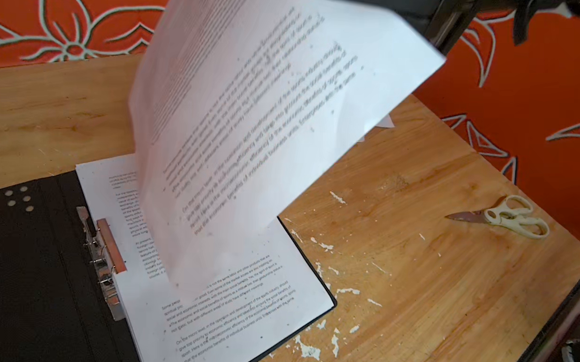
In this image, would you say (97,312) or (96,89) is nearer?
(97,312)

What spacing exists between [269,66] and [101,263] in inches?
10.86

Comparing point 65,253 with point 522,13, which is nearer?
point 522,13

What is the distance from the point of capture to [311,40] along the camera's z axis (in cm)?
20.5

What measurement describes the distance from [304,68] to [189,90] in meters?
0.094

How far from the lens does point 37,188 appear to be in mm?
361

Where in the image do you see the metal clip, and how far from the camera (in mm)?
(105, 258), 327 mm

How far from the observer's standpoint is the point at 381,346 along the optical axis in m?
0.365

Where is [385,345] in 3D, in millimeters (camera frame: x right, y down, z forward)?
(111, 182, 367)

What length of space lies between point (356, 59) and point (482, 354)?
0.389 metres

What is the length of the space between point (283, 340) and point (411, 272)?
0.696 ft

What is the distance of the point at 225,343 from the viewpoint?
31.2 centimetres

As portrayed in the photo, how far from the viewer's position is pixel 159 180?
24.3 centimetres

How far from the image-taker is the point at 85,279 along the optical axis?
0.313 m

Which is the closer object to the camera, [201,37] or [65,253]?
[201,37]

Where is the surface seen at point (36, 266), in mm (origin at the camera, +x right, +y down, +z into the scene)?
(-268, 84, 307)

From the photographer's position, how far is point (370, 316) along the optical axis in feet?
1.263

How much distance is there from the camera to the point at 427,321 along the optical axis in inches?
15.88
